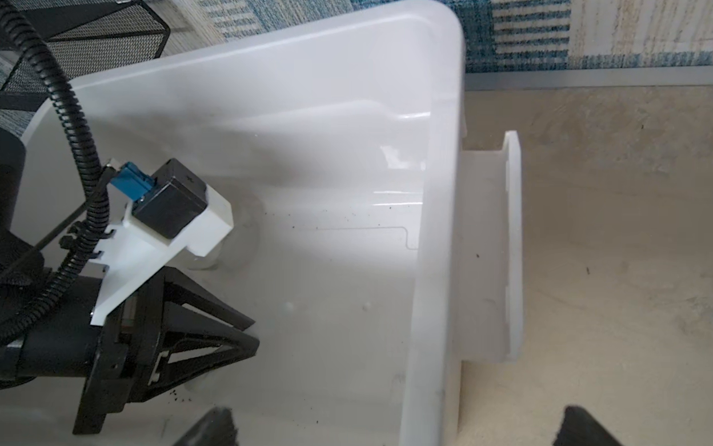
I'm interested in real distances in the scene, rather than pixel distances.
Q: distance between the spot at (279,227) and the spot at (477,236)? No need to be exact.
The distance separating the spot at (279,227) and the spot at (477,236) is roughly 0.27 m.

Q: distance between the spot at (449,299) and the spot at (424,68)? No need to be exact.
The distance separating the spot at (449,299) and the spot at (424,68) is roughly 0.13 m.

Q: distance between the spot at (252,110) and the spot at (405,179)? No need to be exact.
The distance separating the spot at (252,110) and the spot at (405,179) is roughly 0.13 m.

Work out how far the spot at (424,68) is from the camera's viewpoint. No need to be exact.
From where the picture was taken, the spot at (424,68) is about 0.21 m away.

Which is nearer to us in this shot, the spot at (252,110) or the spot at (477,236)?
Of the two, the spot at (252,110) and the spot at (477,236), the one nearest the camera is the spot at (477,236).

